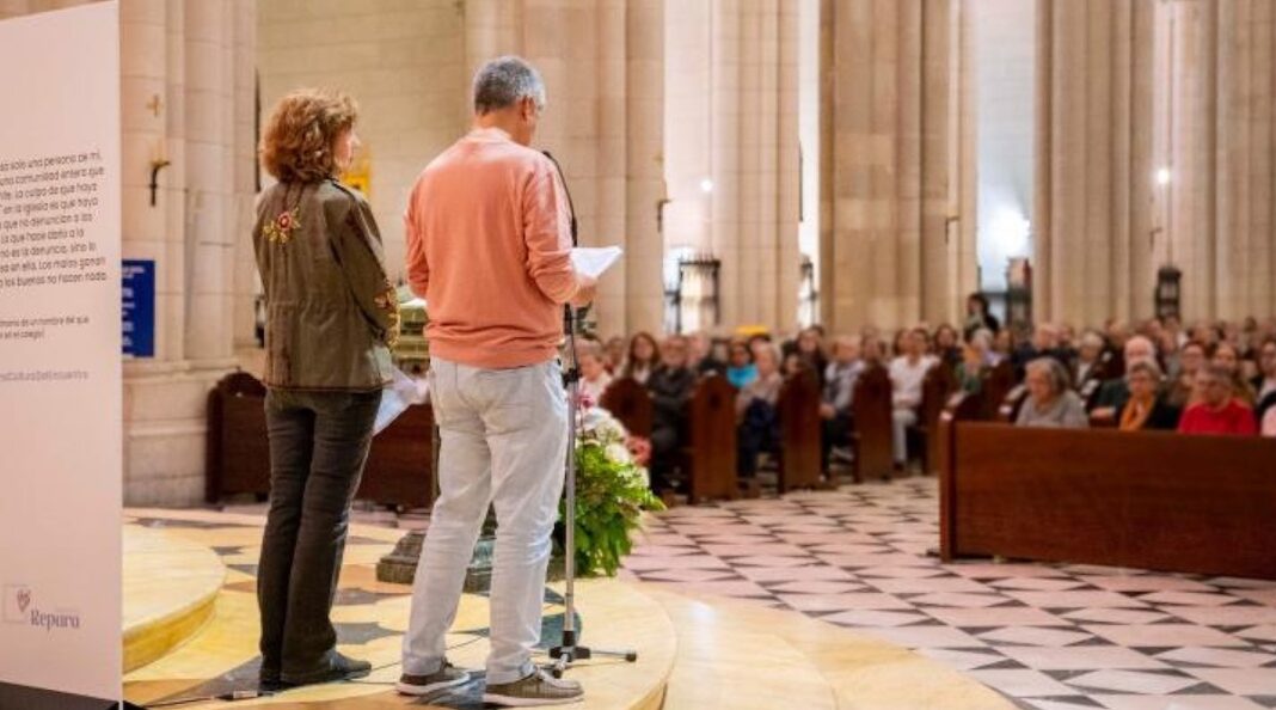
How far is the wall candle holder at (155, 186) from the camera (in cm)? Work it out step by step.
Edge pixels: (167, 158), (150, 206)
Real span ≈ 35.6 cm
Span in pixels = √((167 - 150)² + (206 - 158)²) = 51 px
Focal length ≈ 2030 px
Depth = focal length × real span / span in pixels = 2030 × 35.6 / 51 = 1417.0 cm
